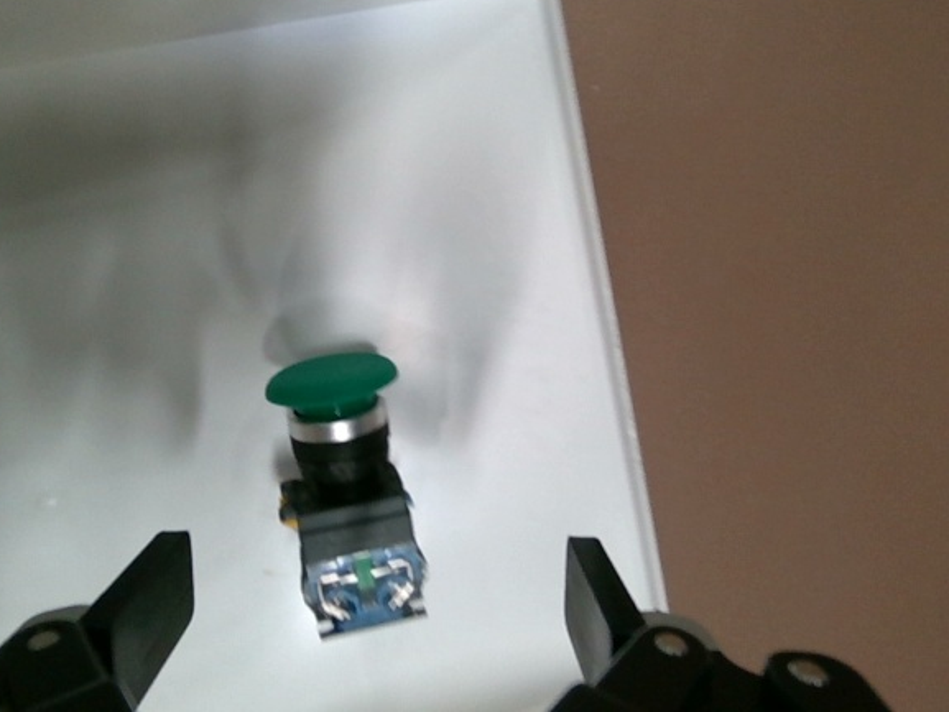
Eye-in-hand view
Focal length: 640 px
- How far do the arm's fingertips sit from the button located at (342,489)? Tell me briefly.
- Around 2.7 centimeters, I'd say.
